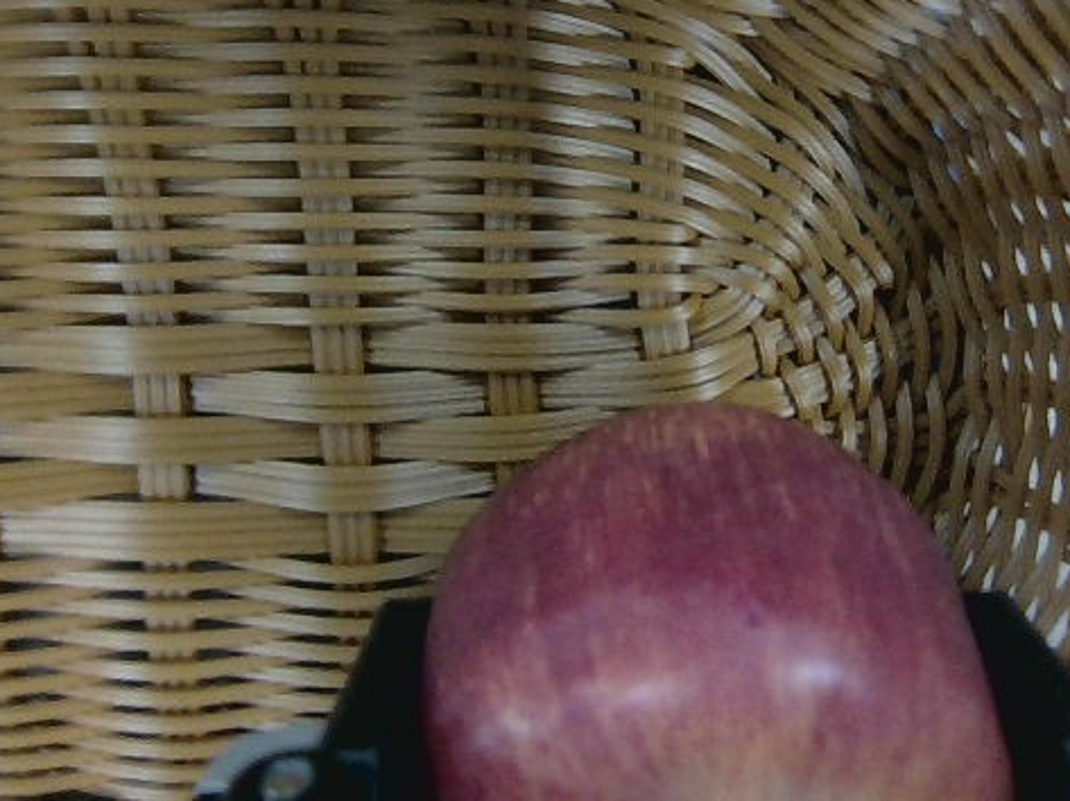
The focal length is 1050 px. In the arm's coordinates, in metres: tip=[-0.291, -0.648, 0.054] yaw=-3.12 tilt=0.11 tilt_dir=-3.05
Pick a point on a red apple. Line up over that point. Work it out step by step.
Red apple: pixel (711, 623)
Where the gripper would land: (652, 537)
Error right in the image ≈ -0.005 m (as if seen from straight overhead; perspective puts the point's pixel right of the landing spot)
Error up in the image ≈ 0.021 m (as if seen from straight overhead; perspective puts the point's pixel below the landing spot)
Image right, in the arm's axes = (cos(yaw), sin(yaw)) = (cos(-3.12), sin(-3.12)) = (-1.000, -0.022)
Image up, in the arm's axes = (-sin(yaw), cos(yaw)) = (0.022, -1.000)
Move = error right × image right + error up × image up = -0.005 × (-1.000, -0.022) + 0.021 × (0.022, -1.000) = (0.005, -0.021) m
Target = tip + move = (-0.291, -0.648) + (0.005, -0.021) = (-0.286, -0.669) m
Length of the move = √(0.005² + (-0.021)²) = 0.022 m
Lined up to begin with (within 0.02 m)? 0.022 ≥ 0.02, so no
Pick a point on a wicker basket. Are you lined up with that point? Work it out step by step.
Wicker basket: pixel (340, 168)
Where the gripper would land: (652, 537)
Error right in the image ≈ -0.053 m
Error up in the image ≈ 0.072 m
Image right, in the arm's axes = (cos(yaw), sin(yaw)) = (cos(-3.12), sin(-3.12)) = (-1.000, -0.022)
Image up, in the arm's axes = (-sin(yaw), cos(yaw)) = (0.022, -1.000)
Move = error right × image right + error up × image up = -0.053 × (-1.000, -0.022) + 0.072 × (0.022, -1.000) = (0.055, -0.071) m
Target = tip + move = (-0.291, -0.648) + (0.055, -0.071) = (-0.236, -0.719) m
Length of the move = √(0.055² + (-0.071)²) = 0.090 m
Lined up (within 0.02 m)? 0.090 ≥ 0.02, so no
